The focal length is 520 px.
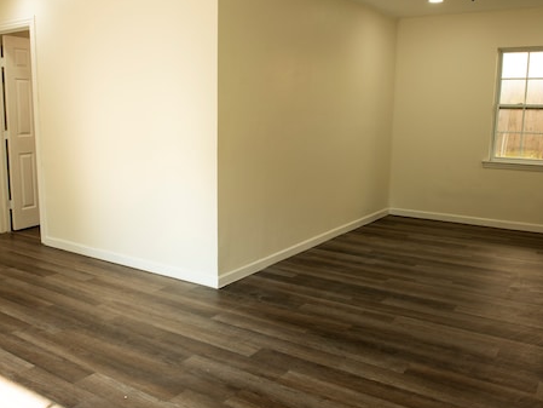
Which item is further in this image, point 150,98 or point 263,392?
point 150,98

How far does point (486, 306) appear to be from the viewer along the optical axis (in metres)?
3.87

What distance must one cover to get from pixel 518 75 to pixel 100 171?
16.4 ft

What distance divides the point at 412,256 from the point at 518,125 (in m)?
2.53

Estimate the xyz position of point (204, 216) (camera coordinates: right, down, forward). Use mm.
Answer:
(-512, 92, 3930)

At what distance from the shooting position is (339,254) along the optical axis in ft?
16.7

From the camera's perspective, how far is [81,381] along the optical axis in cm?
256

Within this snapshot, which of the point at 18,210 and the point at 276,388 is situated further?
the point at 18,210

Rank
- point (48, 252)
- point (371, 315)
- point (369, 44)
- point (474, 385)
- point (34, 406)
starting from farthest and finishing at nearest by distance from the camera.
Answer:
1. point (369, 44)
2. point (48, 252)
3. point (371, 315)
4. point (474, 385)
5. point (34, 406)

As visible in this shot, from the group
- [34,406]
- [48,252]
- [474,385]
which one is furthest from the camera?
[48,252]

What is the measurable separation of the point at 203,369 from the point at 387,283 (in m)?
2.03

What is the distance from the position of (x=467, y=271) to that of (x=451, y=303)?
890mm

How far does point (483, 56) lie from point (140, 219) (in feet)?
15.1

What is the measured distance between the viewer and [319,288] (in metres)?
4.10

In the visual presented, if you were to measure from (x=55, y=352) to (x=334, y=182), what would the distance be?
11.6 feet

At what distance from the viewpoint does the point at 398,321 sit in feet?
11.6

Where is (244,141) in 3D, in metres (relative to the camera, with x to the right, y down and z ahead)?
(-0.21, -0.50, 4.08)

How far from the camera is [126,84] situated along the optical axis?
164 inches

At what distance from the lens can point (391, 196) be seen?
723 cm

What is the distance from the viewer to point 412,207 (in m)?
7.12

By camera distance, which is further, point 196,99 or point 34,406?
point 196,99

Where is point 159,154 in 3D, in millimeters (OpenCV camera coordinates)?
(-906, -399, 4090)

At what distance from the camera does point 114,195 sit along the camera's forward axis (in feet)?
14.6
